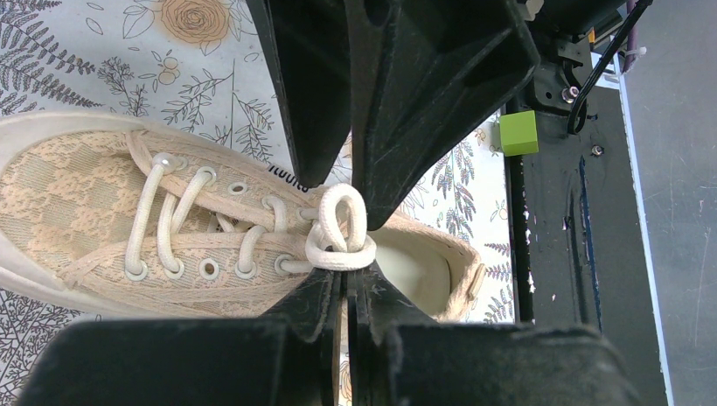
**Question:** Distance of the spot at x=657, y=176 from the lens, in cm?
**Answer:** 34.6

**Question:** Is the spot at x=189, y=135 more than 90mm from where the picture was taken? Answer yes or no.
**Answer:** Yes

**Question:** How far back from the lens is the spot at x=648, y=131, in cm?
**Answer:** 35.6

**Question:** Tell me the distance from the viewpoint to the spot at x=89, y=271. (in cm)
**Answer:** 15.1

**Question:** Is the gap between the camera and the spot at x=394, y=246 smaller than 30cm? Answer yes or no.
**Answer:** Yes

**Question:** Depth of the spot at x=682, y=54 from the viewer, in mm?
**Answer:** 402

